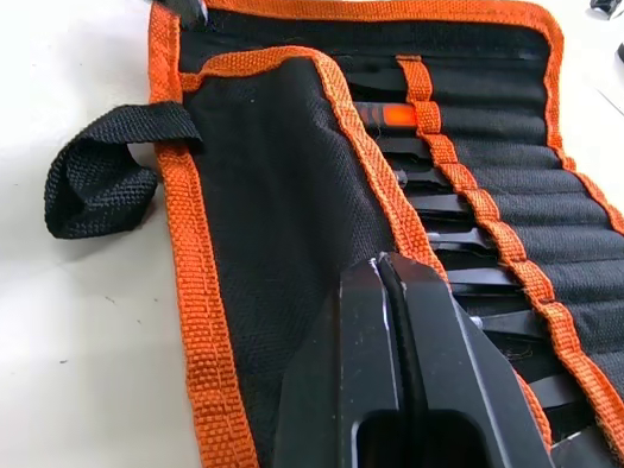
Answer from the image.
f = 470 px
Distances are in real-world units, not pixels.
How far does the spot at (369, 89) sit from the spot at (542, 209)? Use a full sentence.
As the crow flies, the spot at (542, 209) to the spot at (369, 89) is 7.8 cm.
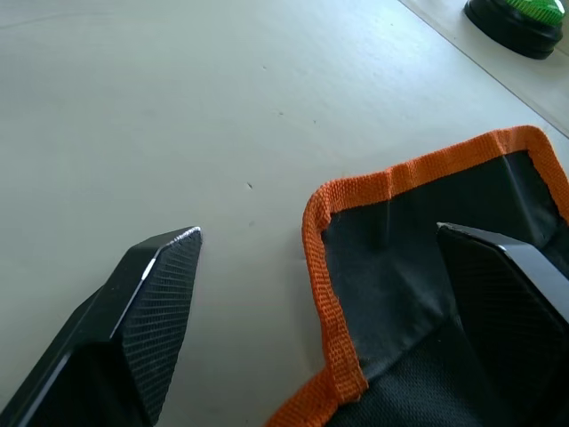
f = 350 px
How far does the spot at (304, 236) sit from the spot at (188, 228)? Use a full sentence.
As the crow flies, the spot at (188, 228) to the spot at (304, 236) is 3.4 cm.
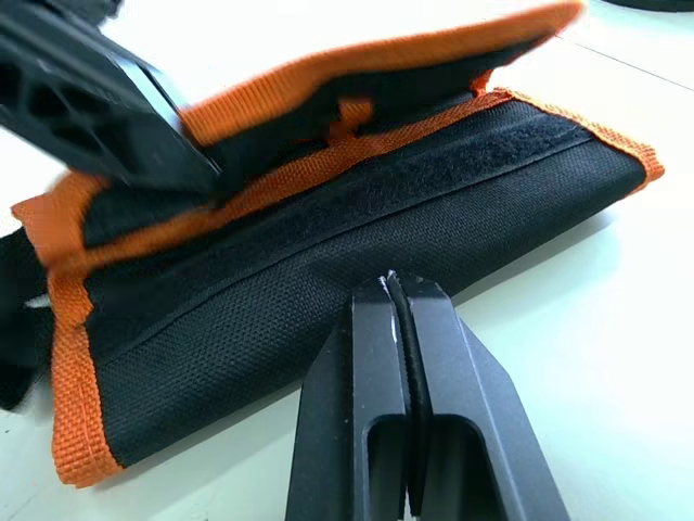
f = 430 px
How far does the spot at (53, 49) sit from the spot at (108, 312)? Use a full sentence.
As the crow flies, the spot at (108, 312) to the spot at (53, 49) is 6.1 cm.
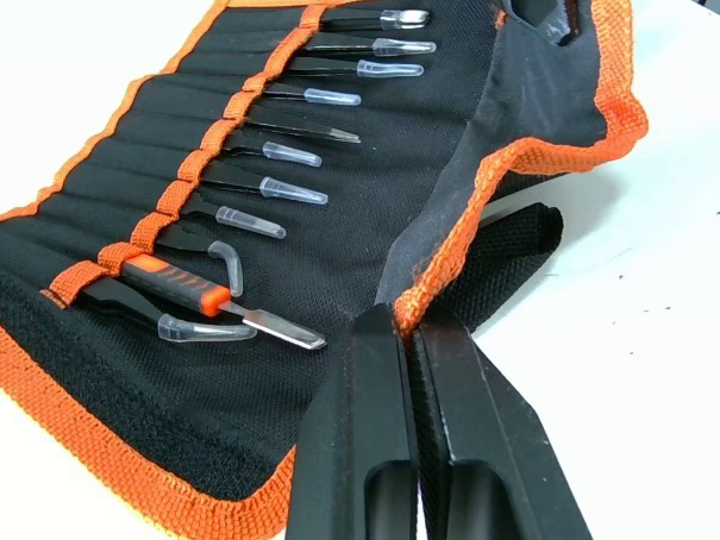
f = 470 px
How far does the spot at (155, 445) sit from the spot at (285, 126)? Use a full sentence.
As the crow flies, the spot at (285, 126) to the spot at (155, 445) is 11.4 cm.
